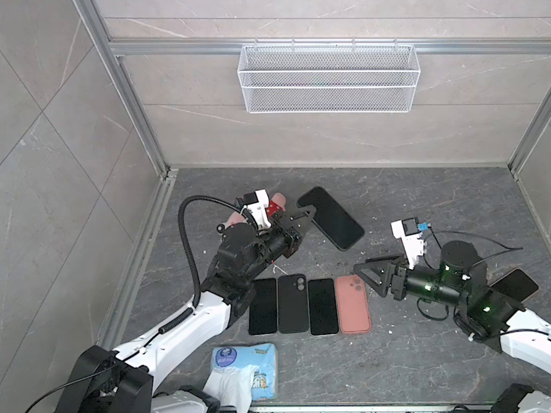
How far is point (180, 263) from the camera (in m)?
1.007
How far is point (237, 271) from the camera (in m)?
0.616
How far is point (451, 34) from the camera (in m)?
0.934
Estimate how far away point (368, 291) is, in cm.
94.7
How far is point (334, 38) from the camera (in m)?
0.931
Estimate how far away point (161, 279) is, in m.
0.974
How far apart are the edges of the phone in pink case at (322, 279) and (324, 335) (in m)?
0.138
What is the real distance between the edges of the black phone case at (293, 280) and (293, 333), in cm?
13.4
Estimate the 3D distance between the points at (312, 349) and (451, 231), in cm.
52.2
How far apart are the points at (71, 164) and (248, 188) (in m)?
0.476
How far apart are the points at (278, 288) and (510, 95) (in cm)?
85.7
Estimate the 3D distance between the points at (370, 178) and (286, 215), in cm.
53.5
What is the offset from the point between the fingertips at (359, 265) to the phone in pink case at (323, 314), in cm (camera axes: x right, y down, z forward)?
-7.2, 15.2, 17.3
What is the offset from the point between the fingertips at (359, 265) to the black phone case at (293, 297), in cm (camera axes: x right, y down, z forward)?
-14.7, 11.7, 19.4
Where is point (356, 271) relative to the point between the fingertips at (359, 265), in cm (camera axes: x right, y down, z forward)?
-0.9, 0.5, -3.4
